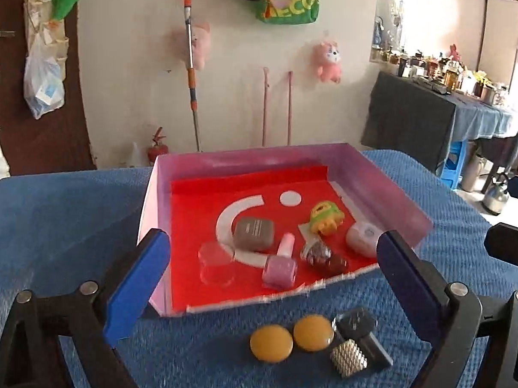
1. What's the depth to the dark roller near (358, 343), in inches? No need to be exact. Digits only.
7
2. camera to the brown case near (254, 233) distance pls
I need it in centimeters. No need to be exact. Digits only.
31
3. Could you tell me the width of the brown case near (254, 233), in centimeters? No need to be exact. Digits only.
5
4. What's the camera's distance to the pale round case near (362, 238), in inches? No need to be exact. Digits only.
12
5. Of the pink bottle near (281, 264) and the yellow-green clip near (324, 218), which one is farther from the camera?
yellow-green clip
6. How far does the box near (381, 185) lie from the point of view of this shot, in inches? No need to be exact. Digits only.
14
